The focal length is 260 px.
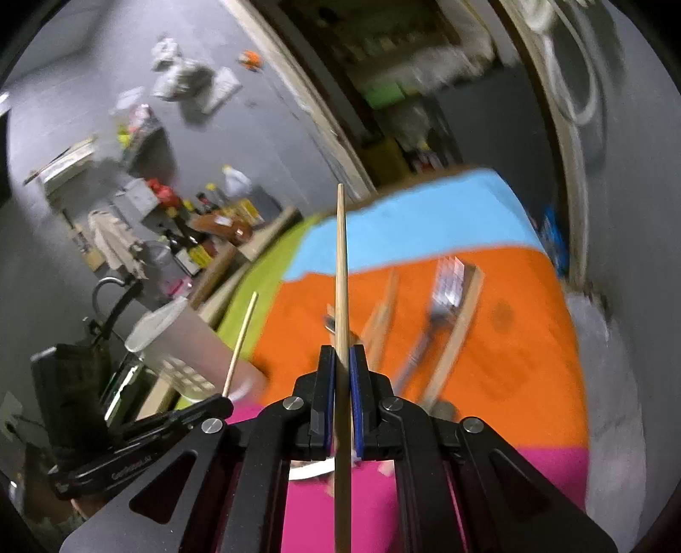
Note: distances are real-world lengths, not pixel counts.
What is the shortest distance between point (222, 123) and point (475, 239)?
84.6cm

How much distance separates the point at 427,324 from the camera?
221mm

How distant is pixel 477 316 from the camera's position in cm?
19.5

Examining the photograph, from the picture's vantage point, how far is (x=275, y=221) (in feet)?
2.713

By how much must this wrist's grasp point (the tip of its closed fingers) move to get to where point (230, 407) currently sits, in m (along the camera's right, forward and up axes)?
(-0.085, 0.045, -0.060)

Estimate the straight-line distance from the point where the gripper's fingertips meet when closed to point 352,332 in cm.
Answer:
13.5

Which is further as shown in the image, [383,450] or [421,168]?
[421,168]

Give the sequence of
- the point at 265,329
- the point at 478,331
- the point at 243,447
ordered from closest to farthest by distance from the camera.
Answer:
the point at 243,447 < the point at 478,331 < the point at 265,329

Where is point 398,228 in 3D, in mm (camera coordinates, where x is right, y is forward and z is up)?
(84, 352, 78)

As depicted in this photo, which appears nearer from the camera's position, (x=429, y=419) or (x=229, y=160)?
(x=429, y=419)

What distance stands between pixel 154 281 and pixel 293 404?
3.434 feet

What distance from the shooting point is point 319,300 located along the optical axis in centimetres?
33.1

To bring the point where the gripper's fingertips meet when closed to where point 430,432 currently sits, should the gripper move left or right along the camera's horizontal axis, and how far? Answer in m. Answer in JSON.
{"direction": "right", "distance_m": 0.026}

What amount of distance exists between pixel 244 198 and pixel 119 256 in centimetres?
52.3

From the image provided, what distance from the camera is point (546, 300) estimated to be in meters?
0.165

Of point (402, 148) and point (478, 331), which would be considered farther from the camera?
point (402, 148)

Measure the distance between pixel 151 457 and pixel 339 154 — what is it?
0.798m

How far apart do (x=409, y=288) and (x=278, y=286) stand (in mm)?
223

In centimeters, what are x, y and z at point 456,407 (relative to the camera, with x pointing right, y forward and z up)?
(8.0, 15.0, -8.4)

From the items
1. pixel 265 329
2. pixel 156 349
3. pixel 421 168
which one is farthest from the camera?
pixel 421 168

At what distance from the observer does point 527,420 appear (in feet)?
0.373

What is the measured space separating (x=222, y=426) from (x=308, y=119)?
2.603ft

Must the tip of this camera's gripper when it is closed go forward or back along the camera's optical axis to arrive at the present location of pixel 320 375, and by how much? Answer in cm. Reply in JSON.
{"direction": "back", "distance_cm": 3.4}

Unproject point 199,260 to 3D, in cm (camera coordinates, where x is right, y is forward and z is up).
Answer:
(-49.4, 84.0, 8.4)

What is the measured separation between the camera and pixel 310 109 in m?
0.637

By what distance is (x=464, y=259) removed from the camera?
244 millimetres

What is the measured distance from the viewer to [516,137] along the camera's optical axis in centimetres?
77.4
